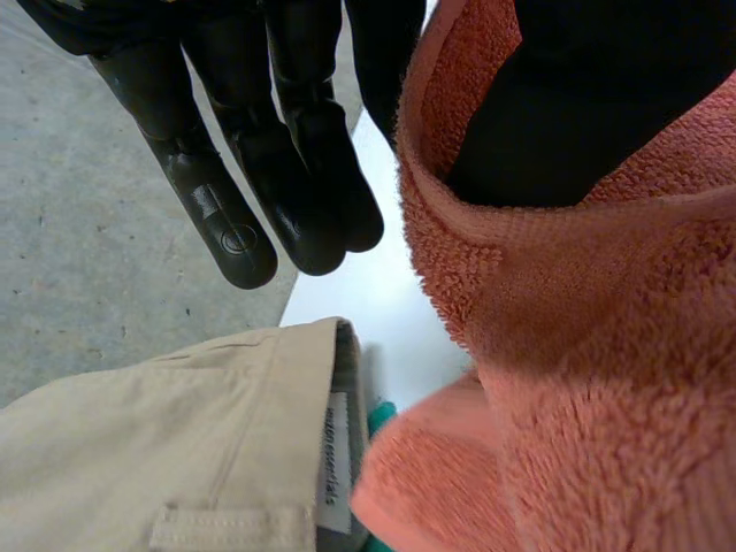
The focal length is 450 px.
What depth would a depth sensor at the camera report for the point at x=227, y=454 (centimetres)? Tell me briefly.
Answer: About 18.1 centimeters.
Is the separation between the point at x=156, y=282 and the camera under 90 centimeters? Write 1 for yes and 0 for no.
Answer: 1
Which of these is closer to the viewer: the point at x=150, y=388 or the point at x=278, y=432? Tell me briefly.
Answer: The point at x=278, y=432 is nearer the lens.
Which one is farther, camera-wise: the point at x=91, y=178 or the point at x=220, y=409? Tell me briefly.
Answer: The point at x=91, y=178 is the farther one.
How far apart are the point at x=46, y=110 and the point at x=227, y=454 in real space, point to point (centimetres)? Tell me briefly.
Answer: I'd say 43.9 centimeters.
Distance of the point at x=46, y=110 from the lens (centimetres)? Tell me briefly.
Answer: Roughly 44.2 centimeters.
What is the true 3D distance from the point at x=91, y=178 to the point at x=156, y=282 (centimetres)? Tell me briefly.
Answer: I'd say 12.2 centimeters.
